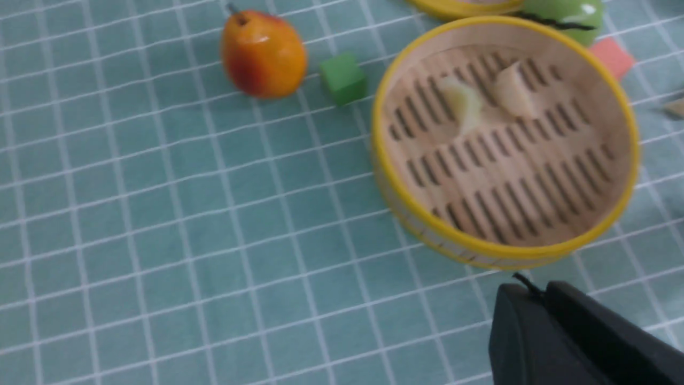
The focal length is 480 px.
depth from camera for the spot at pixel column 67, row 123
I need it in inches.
Estimated at 19.1 in.
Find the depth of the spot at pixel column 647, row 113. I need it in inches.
It's roughly 18.6 in from the lens.
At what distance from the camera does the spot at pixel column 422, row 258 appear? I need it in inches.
Roughly 17.1 in.
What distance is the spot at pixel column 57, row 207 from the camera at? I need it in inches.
I'd say 18.0 in.
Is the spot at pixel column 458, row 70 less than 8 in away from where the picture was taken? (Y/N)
N.
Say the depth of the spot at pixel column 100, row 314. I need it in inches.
16.8 in from the camera.
